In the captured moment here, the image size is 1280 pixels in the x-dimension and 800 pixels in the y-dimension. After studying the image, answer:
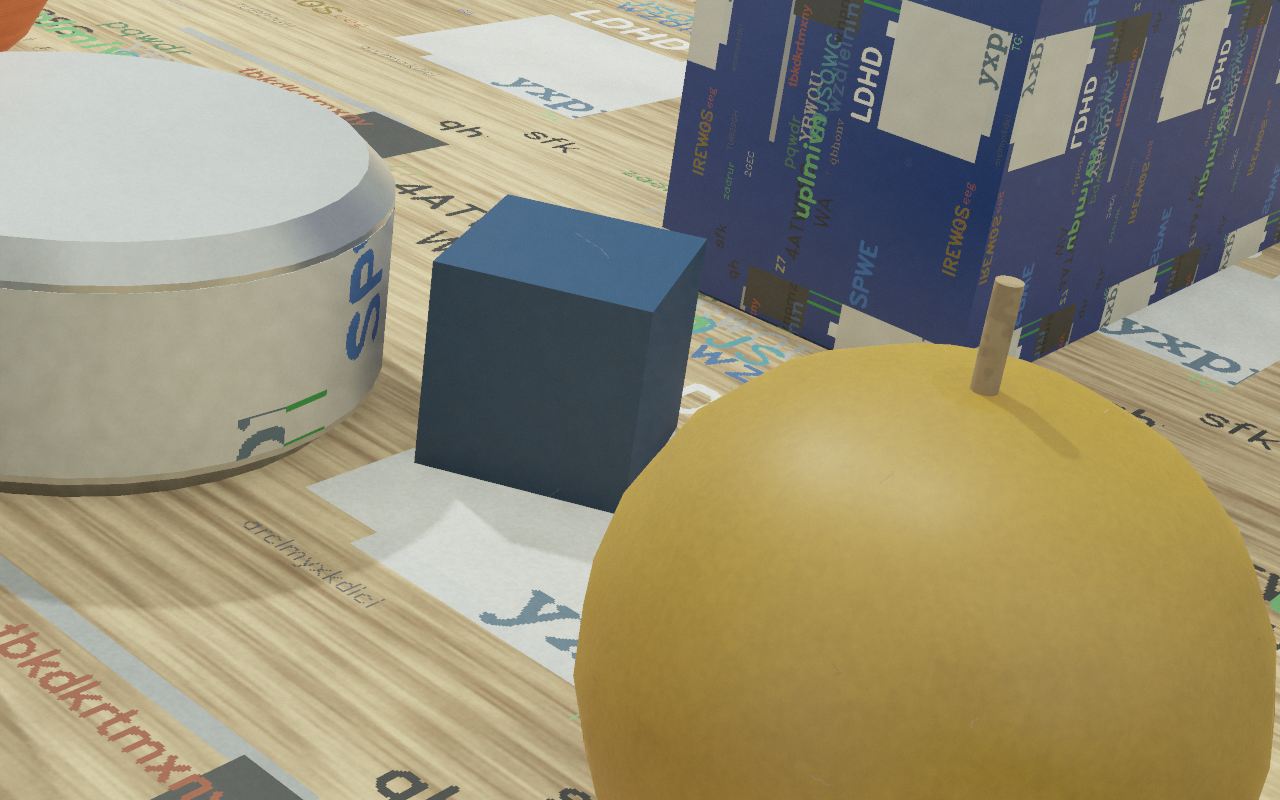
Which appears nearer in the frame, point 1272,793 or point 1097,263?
point 1272,793

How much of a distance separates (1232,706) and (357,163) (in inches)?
5.94

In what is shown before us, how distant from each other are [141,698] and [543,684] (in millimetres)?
45

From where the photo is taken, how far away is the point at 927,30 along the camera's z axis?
283 millimetres

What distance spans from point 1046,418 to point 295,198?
0.121 m

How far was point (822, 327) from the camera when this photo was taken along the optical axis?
31.0 cm

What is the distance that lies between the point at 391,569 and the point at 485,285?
3.9 centimetres

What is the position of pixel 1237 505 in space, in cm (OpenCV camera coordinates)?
(9.0, 1.6, 28.0)

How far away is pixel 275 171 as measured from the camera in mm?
252

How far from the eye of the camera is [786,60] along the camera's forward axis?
30.1cm

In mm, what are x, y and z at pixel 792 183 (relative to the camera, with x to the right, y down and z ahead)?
(25, -36, 306)

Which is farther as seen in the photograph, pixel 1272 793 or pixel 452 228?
pixel 452 228

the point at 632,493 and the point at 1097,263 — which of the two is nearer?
the point at 632,493

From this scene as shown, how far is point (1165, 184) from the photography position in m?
0.332

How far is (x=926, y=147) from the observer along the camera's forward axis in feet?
0.945

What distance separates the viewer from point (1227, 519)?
0.539 feet

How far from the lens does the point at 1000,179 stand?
281 millimetres
